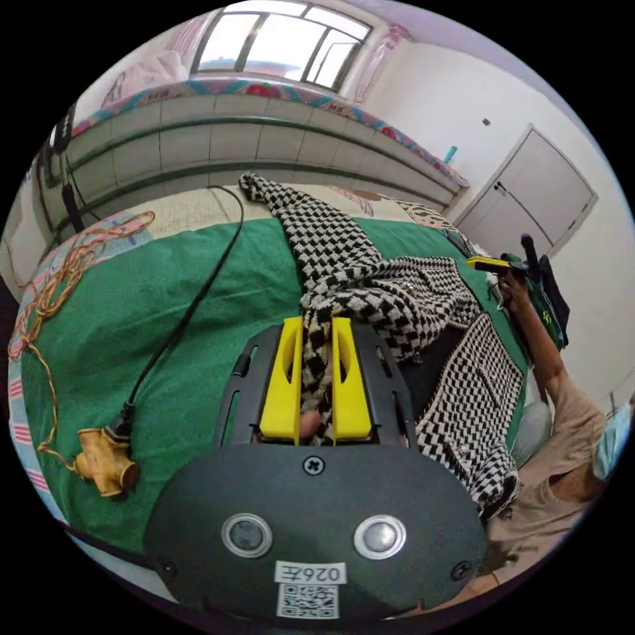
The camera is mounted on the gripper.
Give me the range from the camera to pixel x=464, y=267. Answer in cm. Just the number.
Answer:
57.7
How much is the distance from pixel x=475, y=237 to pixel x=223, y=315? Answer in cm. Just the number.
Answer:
259.0
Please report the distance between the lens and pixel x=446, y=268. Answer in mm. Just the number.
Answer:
444
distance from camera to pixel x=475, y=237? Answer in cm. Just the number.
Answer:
159.3
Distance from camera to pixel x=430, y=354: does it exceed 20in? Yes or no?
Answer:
no
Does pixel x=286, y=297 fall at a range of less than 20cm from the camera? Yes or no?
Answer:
no
